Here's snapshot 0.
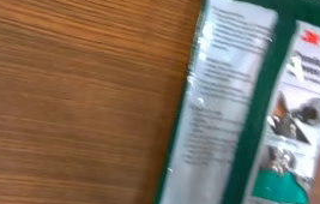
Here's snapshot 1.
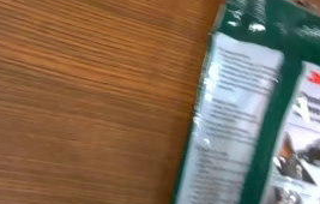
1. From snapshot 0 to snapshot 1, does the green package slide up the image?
no
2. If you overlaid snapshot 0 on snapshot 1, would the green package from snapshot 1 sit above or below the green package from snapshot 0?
below
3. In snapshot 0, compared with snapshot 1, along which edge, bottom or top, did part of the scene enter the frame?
bottom
